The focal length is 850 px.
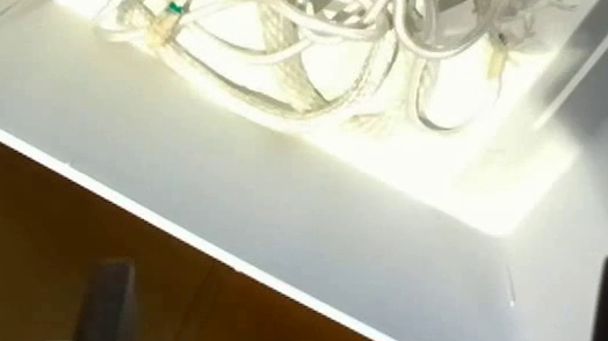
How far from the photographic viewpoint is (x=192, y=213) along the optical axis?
0.440 metres

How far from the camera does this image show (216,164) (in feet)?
1.621

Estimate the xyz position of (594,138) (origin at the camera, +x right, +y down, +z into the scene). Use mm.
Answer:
(177, -19, 545)

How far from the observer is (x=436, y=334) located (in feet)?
1.545

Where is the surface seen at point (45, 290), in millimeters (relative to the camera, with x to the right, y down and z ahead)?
(-142, 66, 453)

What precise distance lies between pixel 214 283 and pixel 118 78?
0.459 ft

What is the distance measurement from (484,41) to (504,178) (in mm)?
95

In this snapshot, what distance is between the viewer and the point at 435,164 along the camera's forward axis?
1.863 ft

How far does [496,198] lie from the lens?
0.577 metres

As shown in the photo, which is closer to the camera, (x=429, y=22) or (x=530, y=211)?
(x=429, y=22)

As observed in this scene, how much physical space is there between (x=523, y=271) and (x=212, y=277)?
19.7cm

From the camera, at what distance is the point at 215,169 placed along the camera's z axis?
0.490 m

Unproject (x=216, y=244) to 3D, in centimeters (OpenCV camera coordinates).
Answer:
(-4.5, 3.8, 42.9)

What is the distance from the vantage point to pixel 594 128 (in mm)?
544

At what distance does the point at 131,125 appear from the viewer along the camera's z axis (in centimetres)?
48.4

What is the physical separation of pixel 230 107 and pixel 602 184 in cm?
22.8

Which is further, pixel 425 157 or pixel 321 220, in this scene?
pixel 425 157

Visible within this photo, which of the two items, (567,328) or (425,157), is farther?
(425,157)

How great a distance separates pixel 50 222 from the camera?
0.482 m

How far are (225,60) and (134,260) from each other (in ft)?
0.458

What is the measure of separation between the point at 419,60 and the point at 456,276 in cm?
13.4
